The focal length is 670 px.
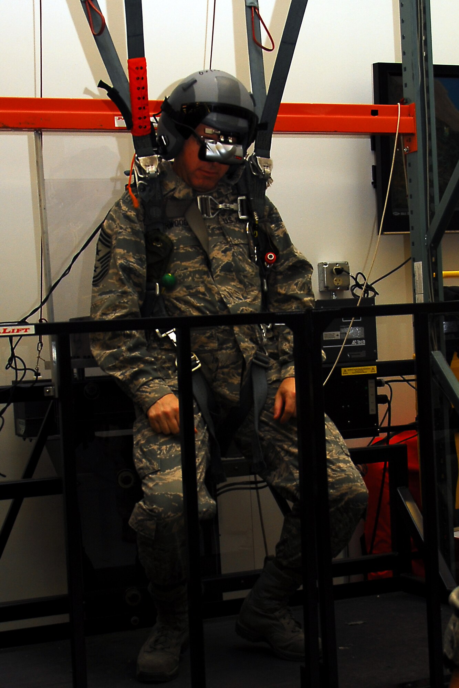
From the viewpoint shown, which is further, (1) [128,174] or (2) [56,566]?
(2) [56,566]

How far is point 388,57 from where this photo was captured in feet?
9.93

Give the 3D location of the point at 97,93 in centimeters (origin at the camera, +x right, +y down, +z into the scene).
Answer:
(-52, -100, 265)

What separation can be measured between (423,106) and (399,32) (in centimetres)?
60

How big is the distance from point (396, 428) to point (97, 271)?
4.78 feet

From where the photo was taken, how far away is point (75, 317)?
2.49 metres

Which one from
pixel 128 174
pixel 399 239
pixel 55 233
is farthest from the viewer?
pixel 399 239

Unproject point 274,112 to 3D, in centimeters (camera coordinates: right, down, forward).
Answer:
(16, -80, 229)

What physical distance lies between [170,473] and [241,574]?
0.68 m

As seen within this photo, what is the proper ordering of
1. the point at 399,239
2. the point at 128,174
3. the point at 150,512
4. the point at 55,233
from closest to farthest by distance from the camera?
the point at 150,512, the point at 128,174, the point at 55,233, the point at 399,239

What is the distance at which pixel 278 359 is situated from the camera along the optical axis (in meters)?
1.99

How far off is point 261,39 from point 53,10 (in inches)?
32.3

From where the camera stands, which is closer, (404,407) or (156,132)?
(156,132)

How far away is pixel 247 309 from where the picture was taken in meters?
1.93

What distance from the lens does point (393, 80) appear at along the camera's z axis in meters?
2.94

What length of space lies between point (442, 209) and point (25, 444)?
5.97 feet

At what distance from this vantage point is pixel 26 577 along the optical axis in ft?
8.53

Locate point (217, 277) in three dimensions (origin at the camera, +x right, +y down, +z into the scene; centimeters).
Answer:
(-3, -19, 194)

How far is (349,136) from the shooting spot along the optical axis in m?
2.96

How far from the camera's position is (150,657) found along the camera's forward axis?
162 cm

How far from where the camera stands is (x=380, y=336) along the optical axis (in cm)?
305

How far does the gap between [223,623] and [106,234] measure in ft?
4.07

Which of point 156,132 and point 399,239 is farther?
point 399,239
